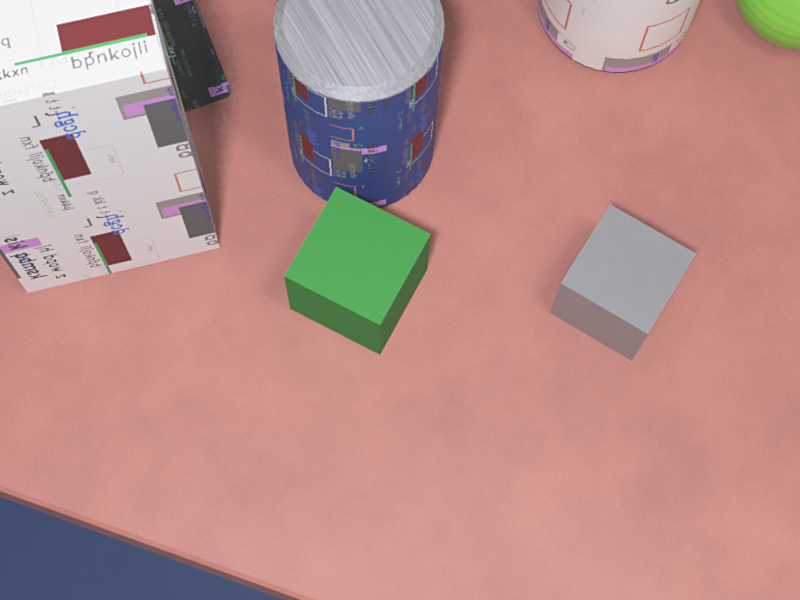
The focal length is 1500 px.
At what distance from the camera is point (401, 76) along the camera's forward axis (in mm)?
569

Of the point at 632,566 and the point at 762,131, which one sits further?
the point at 762,131

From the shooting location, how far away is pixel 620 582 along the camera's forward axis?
63.3cm

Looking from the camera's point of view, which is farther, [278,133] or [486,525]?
[278,133]

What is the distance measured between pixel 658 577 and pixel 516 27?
10.40 inches

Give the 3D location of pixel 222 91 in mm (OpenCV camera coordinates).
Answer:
(-83, -97, 699)

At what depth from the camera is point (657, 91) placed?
2.306ft

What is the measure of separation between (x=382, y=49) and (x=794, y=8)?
206 mm

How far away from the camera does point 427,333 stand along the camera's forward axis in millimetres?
665

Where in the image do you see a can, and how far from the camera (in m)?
(360,93), 0.569 m

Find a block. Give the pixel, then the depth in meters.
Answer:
[621, 282], 0.629 meters

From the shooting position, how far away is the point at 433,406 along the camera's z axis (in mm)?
655

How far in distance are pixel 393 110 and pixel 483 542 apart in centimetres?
18.8

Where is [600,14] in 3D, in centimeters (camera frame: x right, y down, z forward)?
(8.7, -12.4, 65.4)

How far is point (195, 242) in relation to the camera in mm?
662

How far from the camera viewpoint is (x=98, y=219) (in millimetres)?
611

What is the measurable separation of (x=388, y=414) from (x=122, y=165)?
0.165 meters

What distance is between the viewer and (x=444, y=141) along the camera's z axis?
69.4 centimetres

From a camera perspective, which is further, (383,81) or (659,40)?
(659,40)
